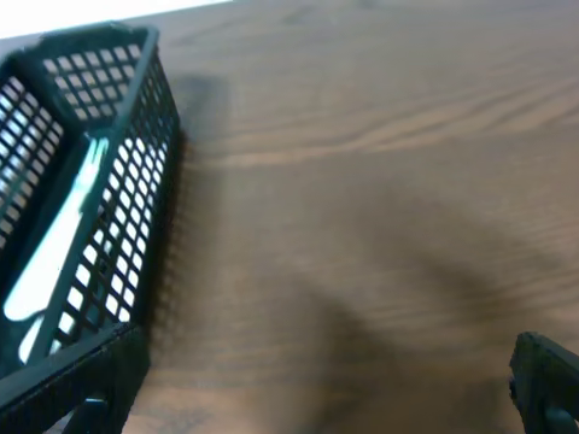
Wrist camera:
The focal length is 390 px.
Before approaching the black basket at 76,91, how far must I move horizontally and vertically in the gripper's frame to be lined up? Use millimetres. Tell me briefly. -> You'd move 218mm left and 30mm up.
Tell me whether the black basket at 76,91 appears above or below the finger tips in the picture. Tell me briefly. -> The black basket at 76,91 appears above the finger tips in the picture.
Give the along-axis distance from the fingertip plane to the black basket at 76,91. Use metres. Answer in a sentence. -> The remaining forward travel before the fingers are even with the black basket at 76,91 is 0.278m.
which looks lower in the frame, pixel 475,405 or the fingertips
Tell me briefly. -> In the frame, pixel 475,405 appears lower than the fingertips.
